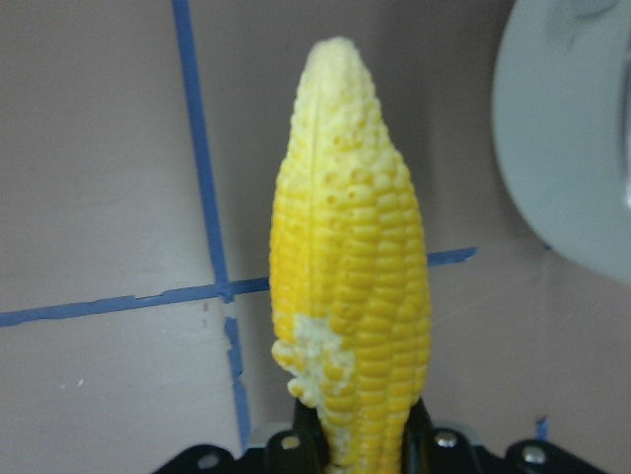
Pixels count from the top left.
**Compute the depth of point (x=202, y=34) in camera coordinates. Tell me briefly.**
The depth of point (x=202, y=34) is 299 mm.

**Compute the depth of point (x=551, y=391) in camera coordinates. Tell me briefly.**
The depth of point (x=551, y=391) is 385 mm.

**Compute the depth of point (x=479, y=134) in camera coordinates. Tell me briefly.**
The depth of point (x=479, y=134) is 326 mm.

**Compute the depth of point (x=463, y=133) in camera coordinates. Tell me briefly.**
The depth of point (x=463, y=133) is 325 mm.

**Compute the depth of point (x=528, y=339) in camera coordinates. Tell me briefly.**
The depth of point (x=528, y=339) is 371 mm.

